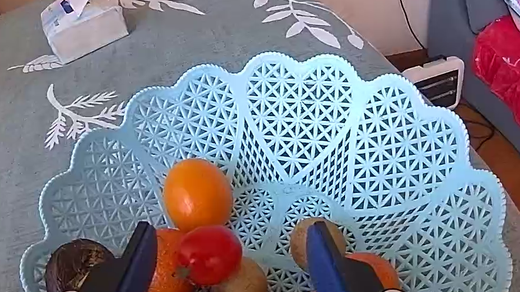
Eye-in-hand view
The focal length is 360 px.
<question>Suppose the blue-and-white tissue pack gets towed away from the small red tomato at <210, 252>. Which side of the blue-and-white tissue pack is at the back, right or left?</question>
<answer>Right.</answer>
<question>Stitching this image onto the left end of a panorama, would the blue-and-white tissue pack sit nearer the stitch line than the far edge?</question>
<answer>No.</answer>
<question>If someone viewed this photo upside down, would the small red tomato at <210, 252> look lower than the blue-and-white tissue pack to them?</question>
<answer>No.</answer>
